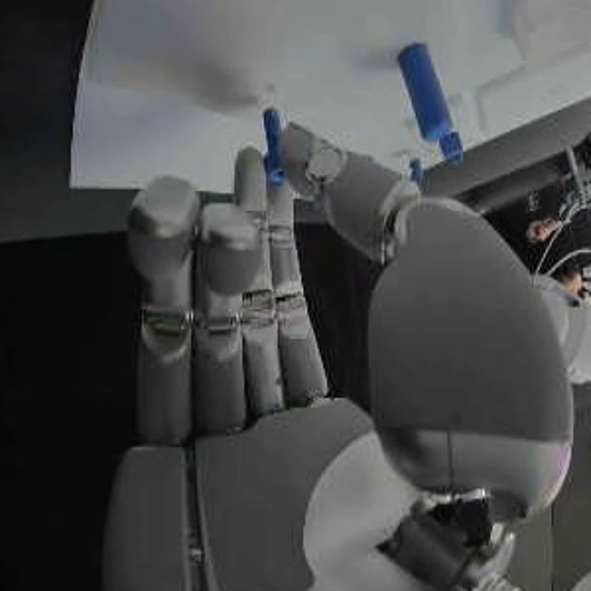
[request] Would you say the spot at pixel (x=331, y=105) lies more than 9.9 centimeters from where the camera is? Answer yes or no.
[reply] yes
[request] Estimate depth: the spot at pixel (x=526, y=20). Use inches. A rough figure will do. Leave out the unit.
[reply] 3
